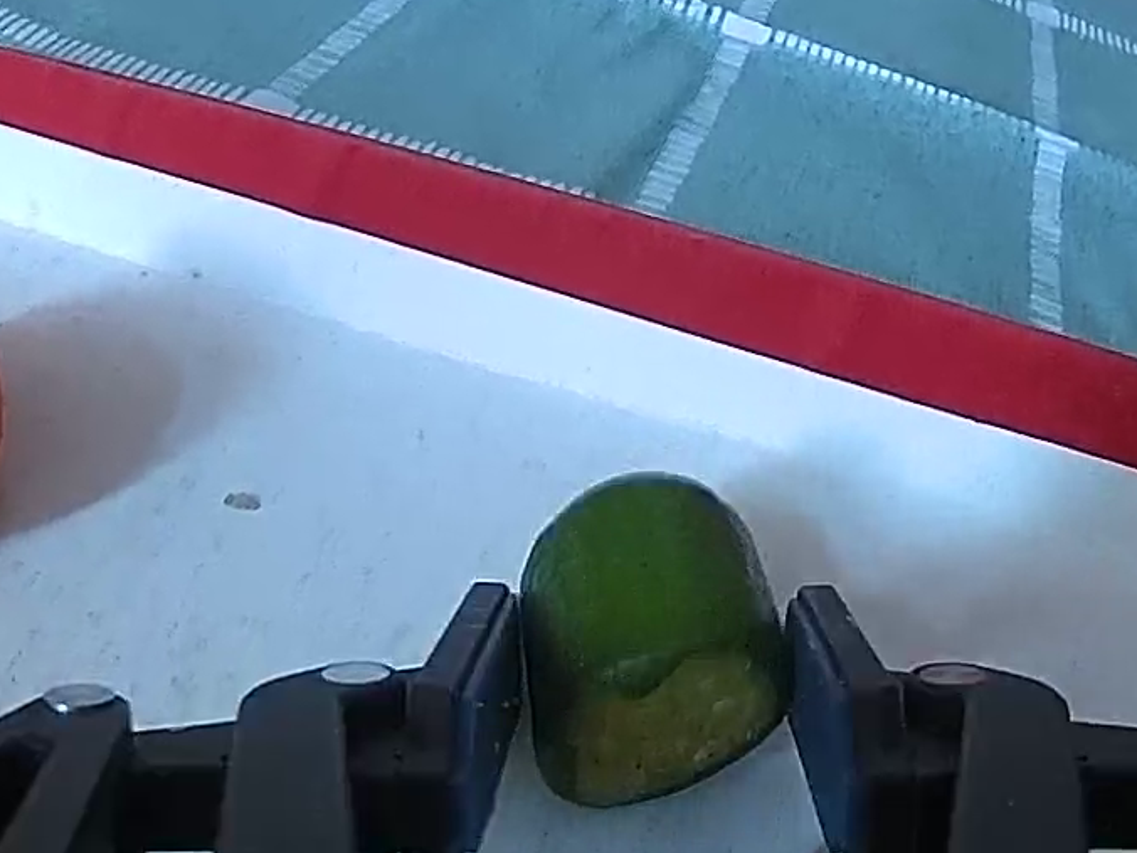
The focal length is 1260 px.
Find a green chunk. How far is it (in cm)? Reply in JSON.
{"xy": [660, 670], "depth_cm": 12.2}
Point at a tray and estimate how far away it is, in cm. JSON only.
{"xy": [313, 374], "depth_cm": 20.5}
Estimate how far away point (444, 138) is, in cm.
27.9
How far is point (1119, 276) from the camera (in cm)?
29.4
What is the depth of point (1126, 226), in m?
0.31
